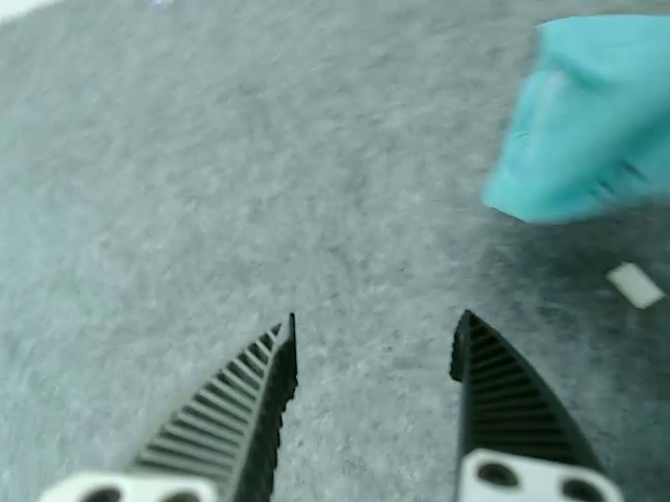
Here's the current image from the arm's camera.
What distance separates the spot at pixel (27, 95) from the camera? 42.6cm.
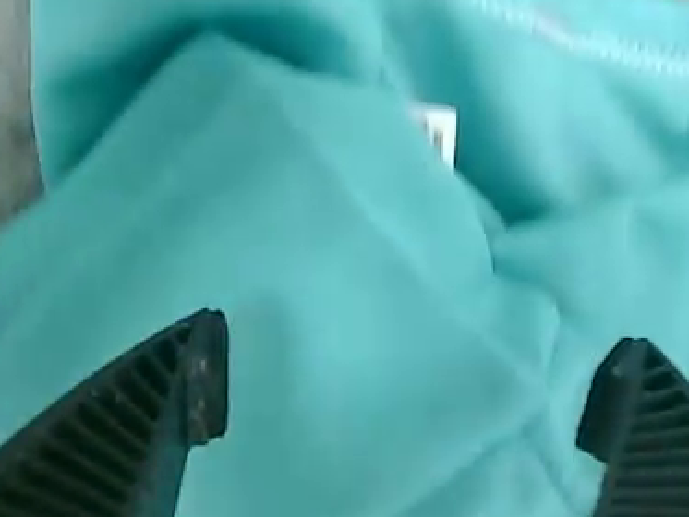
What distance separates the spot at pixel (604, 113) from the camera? 19.3cm.
